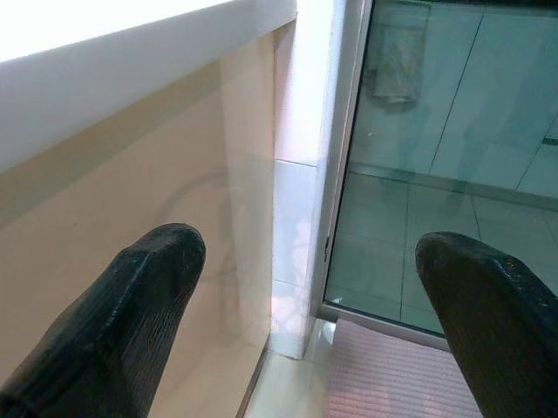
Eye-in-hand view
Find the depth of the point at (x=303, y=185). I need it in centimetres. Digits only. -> 57.3
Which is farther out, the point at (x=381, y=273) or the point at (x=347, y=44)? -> point at (x=381, y=273)
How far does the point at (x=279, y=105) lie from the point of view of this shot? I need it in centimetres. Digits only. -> 50.0
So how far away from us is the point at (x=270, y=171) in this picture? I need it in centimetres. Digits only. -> 53.5
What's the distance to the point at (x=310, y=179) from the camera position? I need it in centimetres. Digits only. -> 56.3
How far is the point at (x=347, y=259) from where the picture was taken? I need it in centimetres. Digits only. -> 88.5
